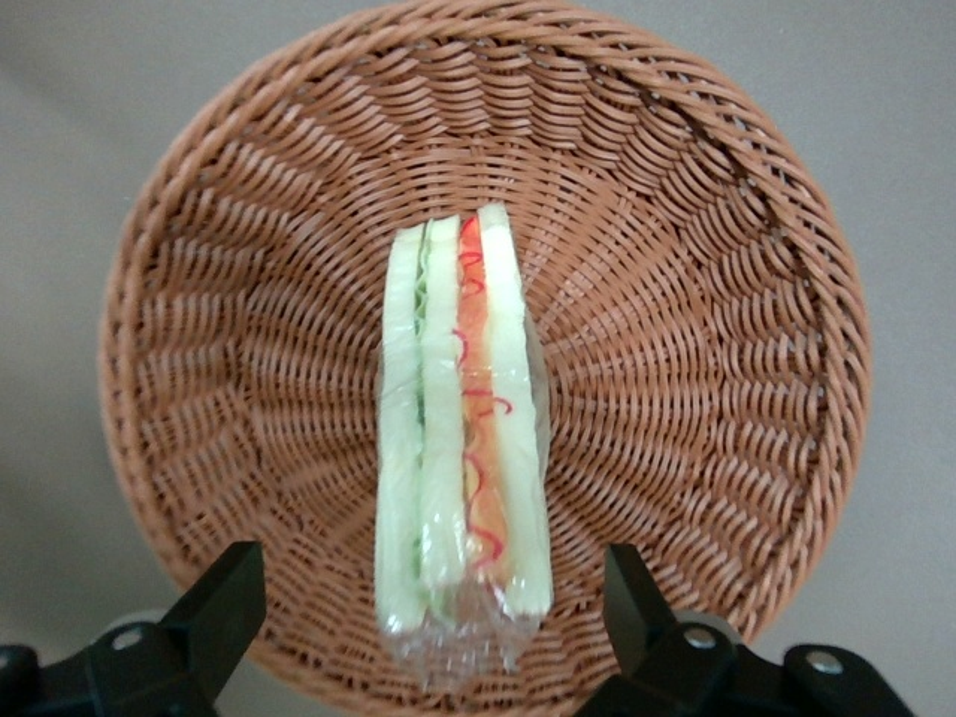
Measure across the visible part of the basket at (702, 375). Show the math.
True span ≈ 29.0 cm
Edge pixels: (100, 358), (870, 358)
Span in the image = 870 - 100 = 770 px
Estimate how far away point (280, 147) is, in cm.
22.0
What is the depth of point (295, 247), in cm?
25.4
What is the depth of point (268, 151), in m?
0.220
